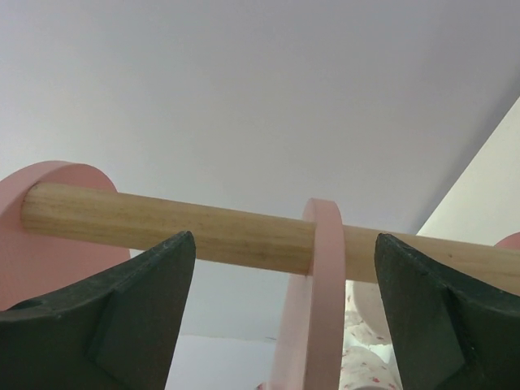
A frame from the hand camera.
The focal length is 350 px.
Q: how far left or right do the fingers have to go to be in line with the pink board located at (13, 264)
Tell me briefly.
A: Roughly 130mm to the left.
